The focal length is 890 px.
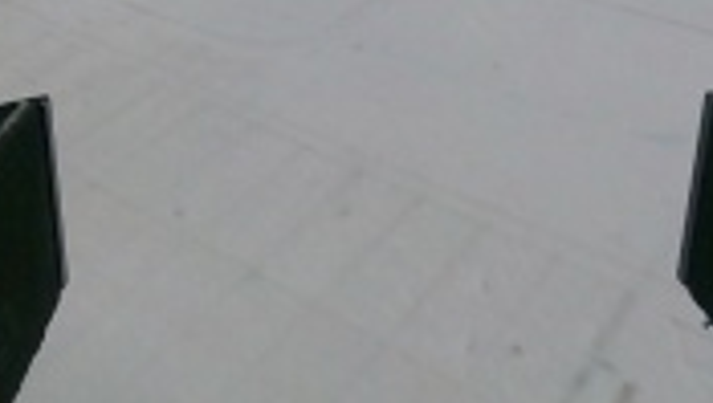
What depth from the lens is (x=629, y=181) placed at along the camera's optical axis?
0.252 meters

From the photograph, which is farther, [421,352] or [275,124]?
[275,124]

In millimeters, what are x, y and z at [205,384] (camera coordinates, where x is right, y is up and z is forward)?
(-33, -40, 196)

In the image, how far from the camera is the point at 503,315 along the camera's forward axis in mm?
213

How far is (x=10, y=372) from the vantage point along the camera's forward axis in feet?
0.286

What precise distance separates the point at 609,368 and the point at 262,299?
0.079 meters

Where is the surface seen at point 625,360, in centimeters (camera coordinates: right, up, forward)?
(5.9, -3.4, 20.5)

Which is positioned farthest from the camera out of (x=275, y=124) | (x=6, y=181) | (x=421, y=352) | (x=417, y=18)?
(x=417, y=18)

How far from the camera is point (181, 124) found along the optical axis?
0.268 m

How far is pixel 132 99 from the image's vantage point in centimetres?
27.7

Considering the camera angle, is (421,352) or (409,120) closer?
(421,352)

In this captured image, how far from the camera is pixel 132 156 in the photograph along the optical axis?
25.6cm

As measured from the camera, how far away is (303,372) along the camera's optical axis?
0.654 ft

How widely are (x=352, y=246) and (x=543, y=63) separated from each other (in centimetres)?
10.8

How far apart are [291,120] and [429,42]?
2.51 inches

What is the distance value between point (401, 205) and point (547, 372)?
2.42 inches

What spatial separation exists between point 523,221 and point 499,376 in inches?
2.03

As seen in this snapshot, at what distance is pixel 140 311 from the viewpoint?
0.211 meters

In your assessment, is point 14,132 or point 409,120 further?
point 409,120

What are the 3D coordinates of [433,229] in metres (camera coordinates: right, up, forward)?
(0.020, -0.007, 0.235)

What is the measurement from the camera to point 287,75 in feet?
0.949

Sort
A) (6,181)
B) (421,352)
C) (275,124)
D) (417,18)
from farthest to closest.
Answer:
(417,18) → (275,124) → (421,352) → (6,181)

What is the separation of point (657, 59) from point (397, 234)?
12.4 cm
